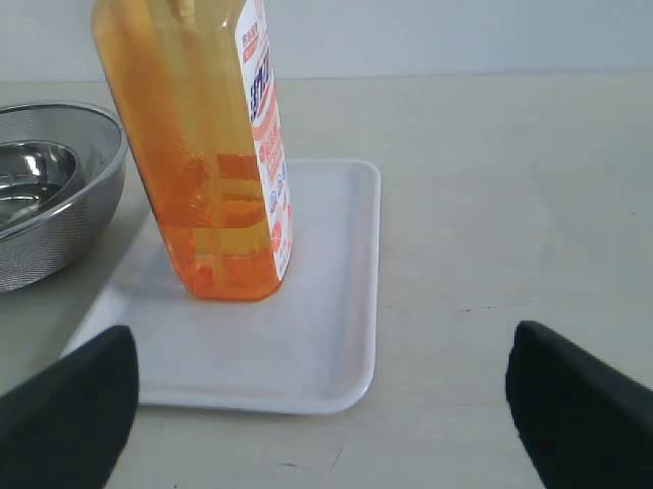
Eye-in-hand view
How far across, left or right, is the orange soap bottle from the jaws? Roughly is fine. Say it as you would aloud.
Seven centimetres left.
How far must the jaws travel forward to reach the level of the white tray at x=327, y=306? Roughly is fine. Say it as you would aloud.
Twenty-one centimetres.
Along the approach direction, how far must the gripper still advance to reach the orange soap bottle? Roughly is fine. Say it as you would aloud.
Nineteen centimetres.
